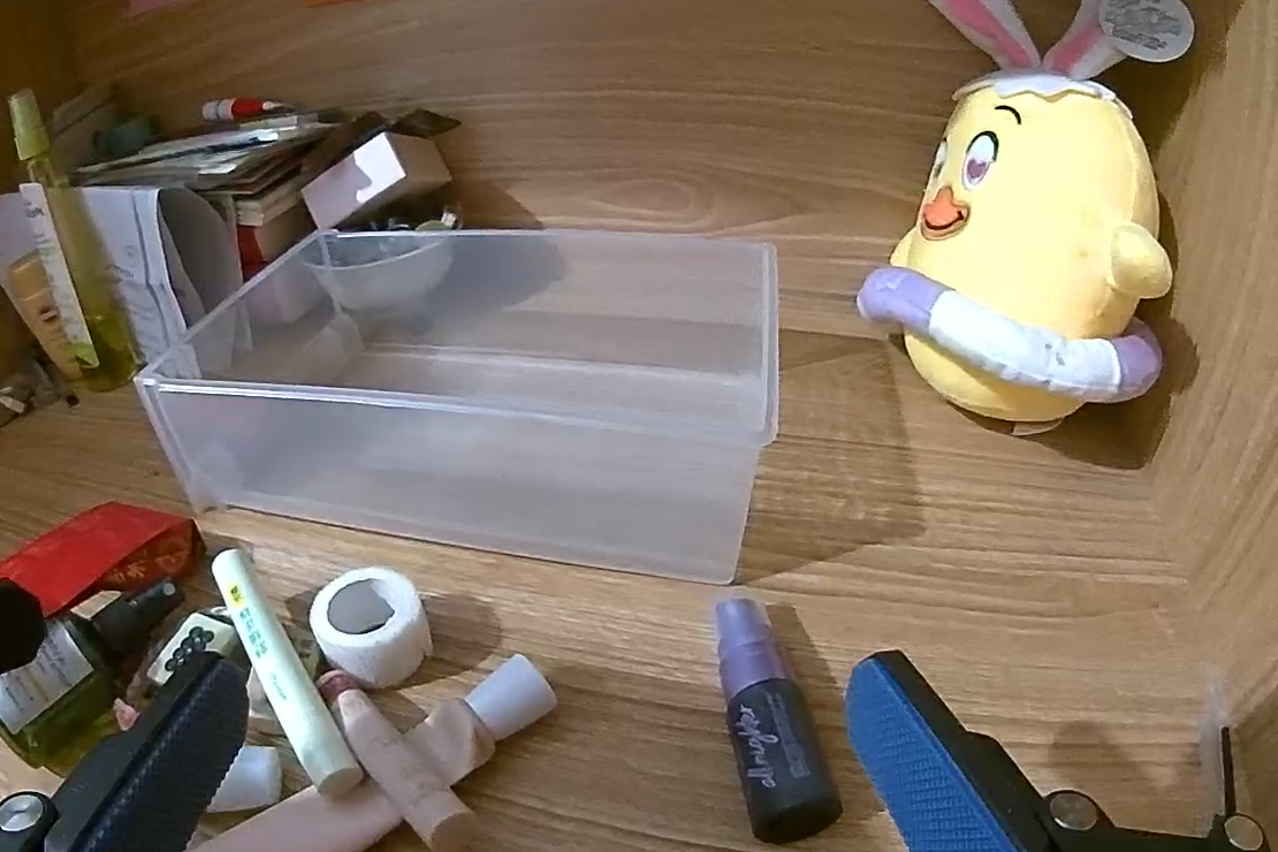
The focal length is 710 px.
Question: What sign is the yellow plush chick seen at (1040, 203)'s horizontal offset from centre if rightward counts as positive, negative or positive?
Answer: positive

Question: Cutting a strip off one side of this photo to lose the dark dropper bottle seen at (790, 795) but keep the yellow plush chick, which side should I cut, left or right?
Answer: left

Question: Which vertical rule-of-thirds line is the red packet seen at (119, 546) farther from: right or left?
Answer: right

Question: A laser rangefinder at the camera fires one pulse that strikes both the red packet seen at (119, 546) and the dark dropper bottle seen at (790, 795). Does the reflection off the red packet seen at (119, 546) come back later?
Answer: yes

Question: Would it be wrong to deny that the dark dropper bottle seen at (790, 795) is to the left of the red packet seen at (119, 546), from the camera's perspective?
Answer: no

